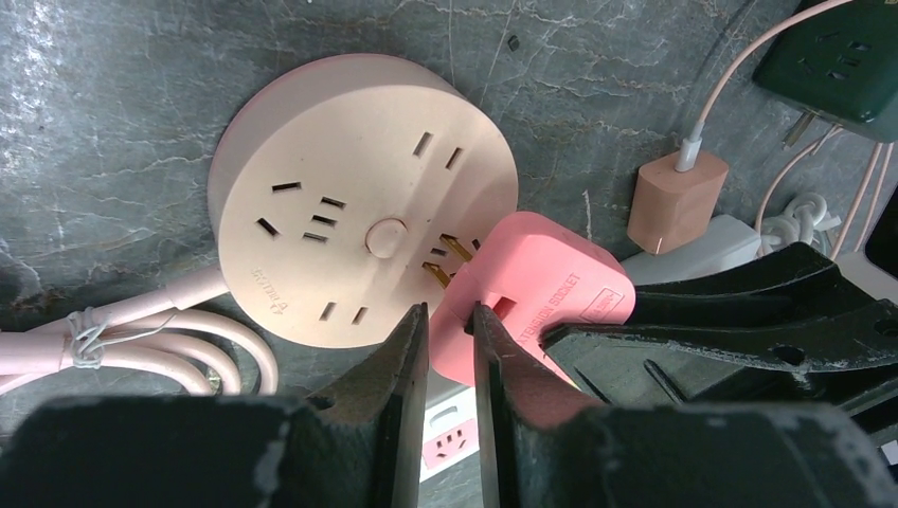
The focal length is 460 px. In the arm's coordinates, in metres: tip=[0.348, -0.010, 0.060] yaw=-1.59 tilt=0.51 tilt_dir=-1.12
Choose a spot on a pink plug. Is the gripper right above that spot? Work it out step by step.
Pink plug: at (540, 274)
Where the gripper would land: (434, 290)
Offset right in the picture ≈ 0.027 m
Offset up in the picture ≈ 0.015 m
Picture right, in the arm's axes = (cos(yaw), sin(yaw)) = (cos(-1.59), sin(-1.59)) = (-0.019, -1.000)
Picture up, in the arm's axes = (-sin(yaw), cos(yaw)) = (1.000, -0.019)
Move = offset right × picture right + offset up × picture up = 0.027 × (-0.019, -1.000) + 0.015 × (1.000, -0.019) = (0.014, -0.027) m
New position = tip + move = (0.348, -0.010) + (0.014, -0.027) = (0.362, -0.037) m
Distance to move = √(0.014² + (-0.027)²) = 0.030 m
Lined up (within 0.02 m)? 0.030 ≥ 0.02, so no
